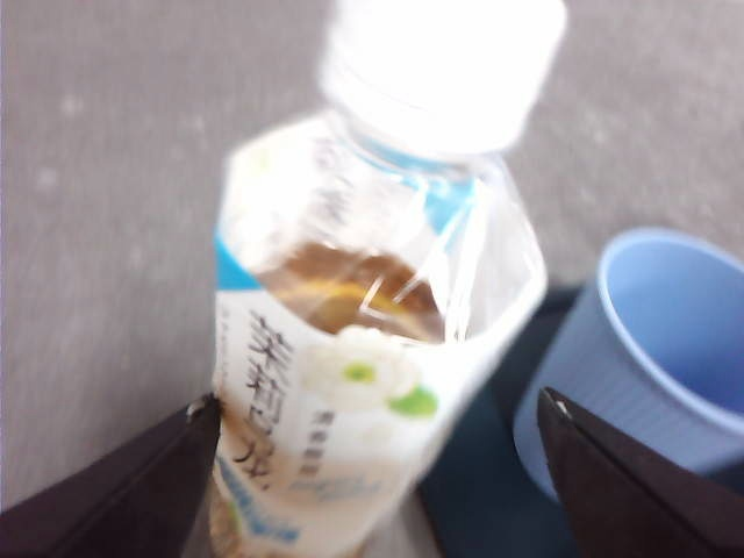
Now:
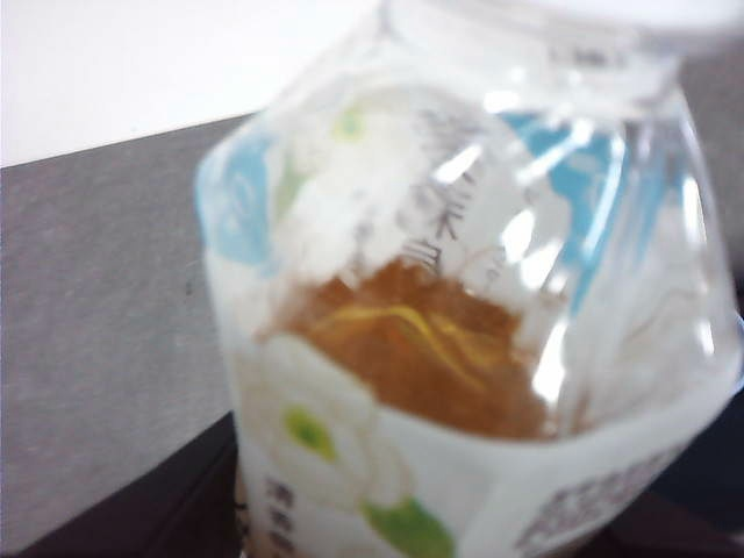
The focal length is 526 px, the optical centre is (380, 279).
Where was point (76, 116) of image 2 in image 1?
out of view
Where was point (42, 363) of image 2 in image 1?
out of view
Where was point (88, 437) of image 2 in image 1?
out of view
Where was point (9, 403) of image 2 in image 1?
out of view
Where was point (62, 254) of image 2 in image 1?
out of view
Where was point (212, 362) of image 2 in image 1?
out of view
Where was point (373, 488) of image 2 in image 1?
moved
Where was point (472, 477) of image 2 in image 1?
moved
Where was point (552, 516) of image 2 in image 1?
on the gripper
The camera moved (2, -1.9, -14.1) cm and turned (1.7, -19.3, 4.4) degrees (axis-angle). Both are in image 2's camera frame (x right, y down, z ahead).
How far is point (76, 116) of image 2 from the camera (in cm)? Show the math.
Match in image 1: out of view, so can't triangulate
Depth: about 62.9 cm
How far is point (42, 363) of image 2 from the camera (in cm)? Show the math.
Match in image 1: out of view, so can't triangulate
Depth: about 46.2 cm
